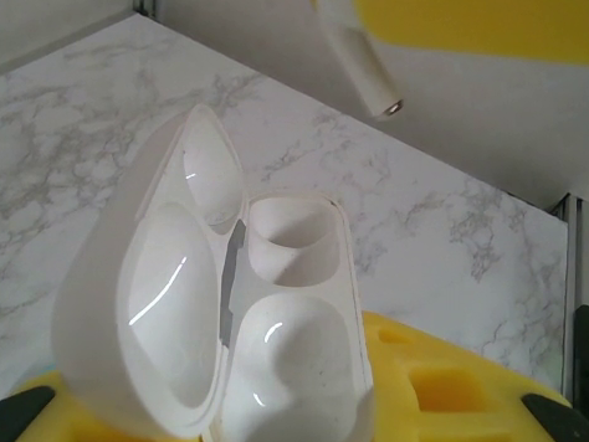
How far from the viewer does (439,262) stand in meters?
0.542

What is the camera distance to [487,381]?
0.065 m

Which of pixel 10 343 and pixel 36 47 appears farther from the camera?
pixel 36 47

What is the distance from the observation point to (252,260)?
0.259 ft

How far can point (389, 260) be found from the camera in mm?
526

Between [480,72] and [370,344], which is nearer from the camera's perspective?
[370,344]

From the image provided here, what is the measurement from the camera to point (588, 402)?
1.508 feet

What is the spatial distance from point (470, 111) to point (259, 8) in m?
0.352

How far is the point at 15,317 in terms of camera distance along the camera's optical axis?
0.383m

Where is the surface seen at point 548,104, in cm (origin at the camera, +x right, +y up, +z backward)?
(33.5, 15.3, -63.4)

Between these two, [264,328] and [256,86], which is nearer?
[264,328]

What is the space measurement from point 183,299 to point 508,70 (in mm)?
673

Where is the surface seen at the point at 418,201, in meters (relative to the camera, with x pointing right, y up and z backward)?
(0.153, 0.024, -0.604)

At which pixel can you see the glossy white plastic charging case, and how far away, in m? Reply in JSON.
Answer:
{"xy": [247, 328], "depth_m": 0.067}

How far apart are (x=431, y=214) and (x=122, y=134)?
38.0cm

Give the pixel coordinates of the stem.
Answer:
(365,80)

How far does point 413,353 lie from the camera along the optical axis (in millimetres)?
71

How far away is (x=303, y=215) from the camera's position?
0.087m

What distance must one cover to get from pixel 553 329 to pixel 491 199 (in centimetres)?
19.0
